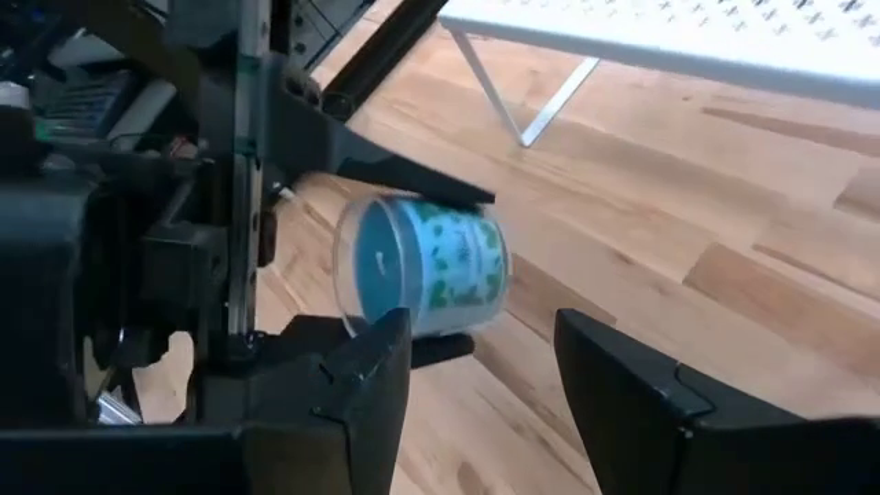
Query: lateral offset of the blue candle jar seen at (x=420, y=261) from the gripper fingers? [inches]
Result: 0.7 inches left.
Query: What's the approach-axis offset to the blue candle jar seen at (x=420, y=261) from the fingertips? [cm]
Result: ~2.6 centimetres.
